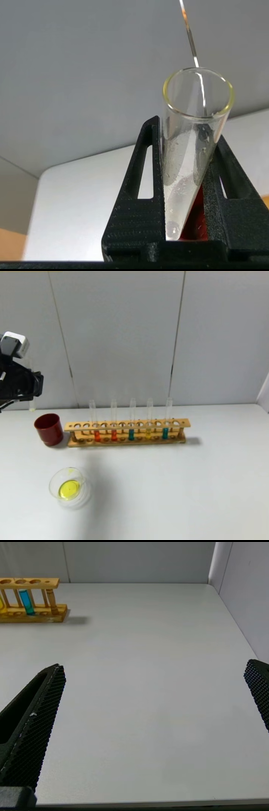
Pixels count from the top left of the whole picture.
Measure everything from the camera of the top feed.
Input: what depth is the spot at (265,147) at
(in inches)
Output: Around 14.8 in.
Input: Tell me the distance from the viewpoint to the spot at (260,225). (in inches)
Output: Depth: 2.7 in.
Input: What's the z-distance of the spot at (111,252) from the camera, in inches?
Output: 2.7 in.
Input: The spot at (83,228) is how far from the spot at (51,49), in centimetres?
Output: Around 29.7 cm, point to point.
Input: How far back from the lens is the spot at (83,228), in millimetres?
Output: Close to 434 mm.
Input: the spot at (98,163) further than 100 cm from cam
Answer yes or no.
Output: No.
